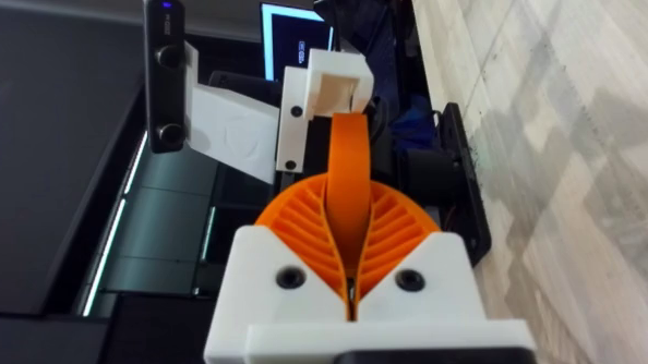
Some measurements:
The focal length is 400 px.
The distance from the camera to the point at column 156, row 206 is 4.00 meters.
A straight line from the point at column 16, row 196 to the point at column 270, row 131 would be 2.72 meters long.
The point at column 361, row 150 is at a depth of 0.16 meters.
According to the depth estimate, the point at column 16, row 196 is 2.39 meters from the camera.
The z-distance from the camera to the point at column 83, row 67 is 2.95 meters.
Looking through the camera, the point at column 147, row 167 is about 4.09 meters away.
